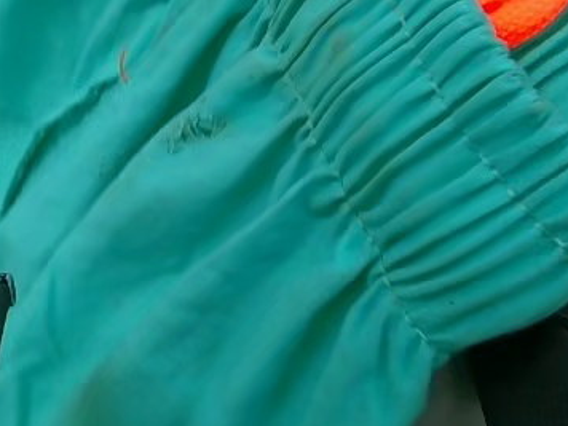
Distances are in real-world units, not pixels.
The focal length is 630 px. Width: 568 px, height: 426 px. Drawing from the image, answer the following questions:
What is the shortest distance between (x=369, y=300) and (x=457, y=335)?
0.011 metres

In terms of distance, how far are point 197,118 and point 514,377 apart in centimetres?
6.2

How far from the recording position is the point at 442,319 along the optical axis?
76 millimetres

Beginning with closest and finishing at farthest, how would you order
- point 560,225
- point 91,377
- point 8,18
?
point 560,225, point 91,377, point 8,18

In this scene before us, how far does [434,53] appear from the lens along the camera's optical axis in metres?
0.081

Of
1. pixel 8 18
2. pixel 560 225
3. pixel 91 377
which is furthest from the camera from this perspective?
pixel 8 18

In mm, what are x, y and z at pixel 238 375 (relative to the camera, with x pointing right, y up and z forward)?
(-6, -23, 88)

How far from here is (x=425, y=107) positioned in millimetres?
80

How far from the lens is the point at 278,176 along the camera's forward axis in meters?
0.094

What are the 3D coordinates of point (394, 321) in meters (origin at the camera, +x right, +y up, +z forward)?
(0.013, -0.013, 0.078)

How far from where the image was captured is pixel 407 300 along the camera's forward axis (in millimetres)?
78

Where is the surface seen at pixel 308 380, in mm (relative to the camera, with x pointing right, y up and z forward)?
(3, -22, 84)

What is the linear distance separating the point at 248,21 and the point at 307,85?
0.027m

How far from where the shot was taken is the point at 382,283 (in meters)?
0.080

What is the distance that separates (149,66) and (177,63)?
0.042 ft

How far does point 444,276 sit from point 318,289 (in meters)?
0.016

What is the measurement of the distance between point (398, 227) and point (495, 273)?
0.013m

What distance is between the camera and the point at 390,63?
0.084 m

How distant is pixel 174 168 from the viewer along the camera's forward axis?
0.341ft

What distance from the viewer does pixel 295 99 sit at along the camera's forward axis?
0.094m

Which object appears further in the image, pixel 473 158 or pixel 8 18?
pixel 8 18

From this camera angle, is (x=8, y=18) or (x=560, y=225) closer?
(x=560, y=225)

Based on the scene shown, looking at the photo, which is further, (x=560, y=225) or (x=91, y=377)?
(x=91, y=377)
